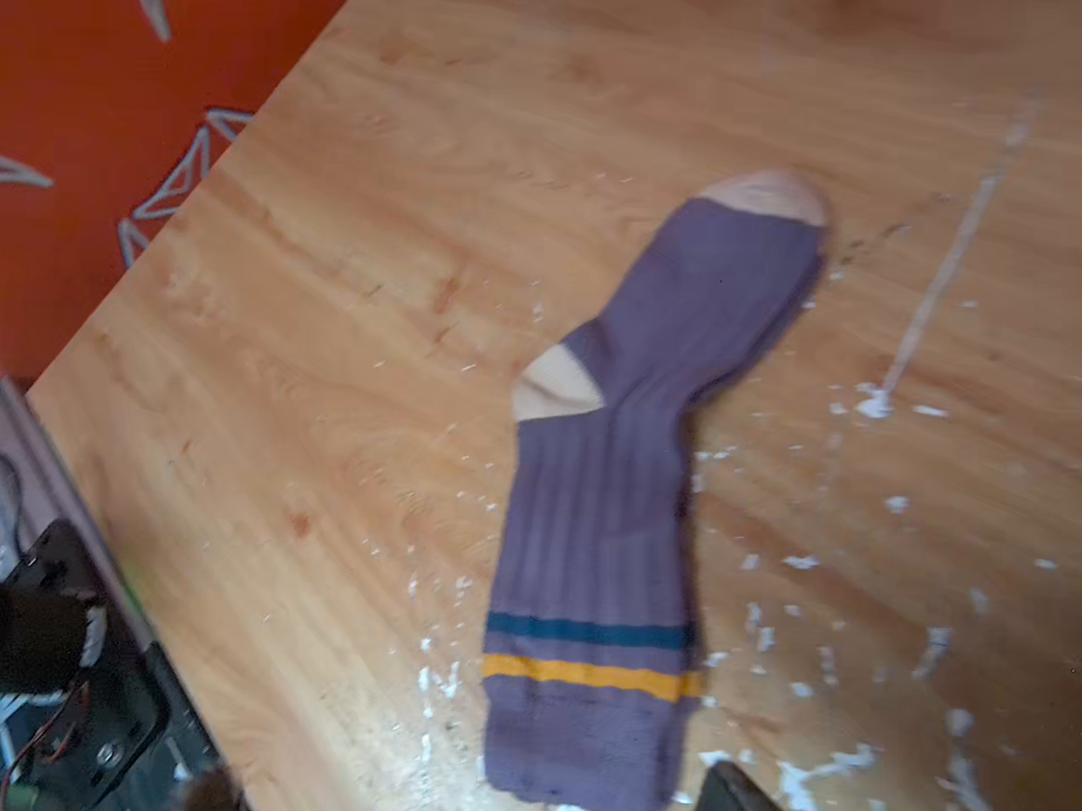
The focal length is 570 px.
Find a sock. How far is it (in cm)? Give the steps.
Position in the image: (594, 659)
Opposite edges: (537, 801), (704, 191)
Apparent size = √((704 − 537)² + (801 − 191)²) = 632 px
Actual size ≈ 30.3 cm
Depth = focal length × actual size / apparent size = 570 × 30.3 / 632 = 27.3 cm
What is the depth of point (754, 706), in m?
0.238
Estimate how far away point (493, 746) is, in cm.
25.9
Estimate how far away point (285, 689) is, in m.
0.322
